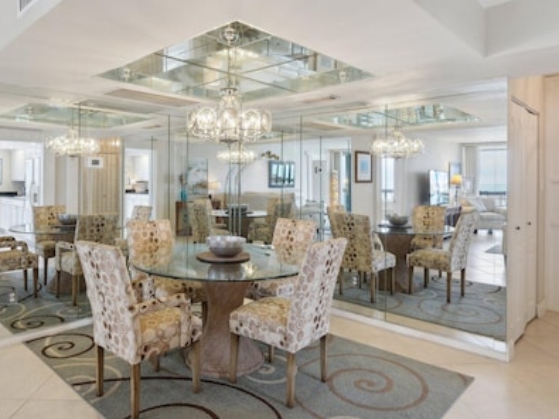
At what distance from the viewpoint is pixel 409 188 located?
4.20m

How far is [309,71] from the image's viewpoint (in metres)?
3.68

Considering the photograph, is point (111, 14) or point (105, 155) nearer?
point (111, 14)

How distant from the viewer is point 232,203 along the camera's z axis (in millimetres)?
5906

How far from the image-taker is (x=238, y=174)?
5786 millimetres

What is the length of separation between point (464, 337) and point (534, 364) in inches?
19.3

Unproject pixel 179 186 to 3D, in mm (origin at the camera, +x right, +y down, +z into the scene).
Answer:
(-1347, -321, 4951)

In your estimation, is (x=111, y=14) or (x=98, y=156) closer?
(x=111, y=14)

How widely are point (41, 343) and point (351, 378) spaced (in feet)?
8.65

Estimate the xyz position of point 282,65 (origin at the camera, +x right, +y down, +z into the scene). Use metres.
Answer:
(0.01, -1.36, 3.52)

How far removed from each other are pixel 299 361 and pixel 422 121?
9.01 feet

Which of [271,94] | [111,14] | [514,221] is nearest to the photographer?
[111,14]

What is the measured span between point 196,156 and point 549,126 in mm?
4195

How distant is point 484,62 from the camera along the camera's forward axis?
2963mm

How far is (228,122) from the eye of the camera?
122 inches

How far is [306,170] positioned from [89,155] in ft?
8.59

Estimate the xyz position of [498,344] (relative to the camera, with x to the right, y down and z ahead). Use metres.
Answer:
(1.78, 1.10, 3.51)

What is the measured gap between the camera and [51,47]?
7.76 ft

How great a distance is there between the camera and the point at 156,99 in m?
4.05

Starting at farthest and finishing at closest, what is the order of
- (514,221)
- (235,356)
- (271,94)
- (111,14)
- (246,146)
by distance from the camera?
1. (246,146)
2. (271,94)
3. (514,221)
4. (235,356)
5. (111,14)

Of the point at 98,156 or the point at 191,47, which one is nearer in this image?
the point at 191,47

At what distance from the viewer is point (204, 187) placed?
543cm

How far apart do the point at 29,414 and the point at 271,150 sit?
4.06 meters
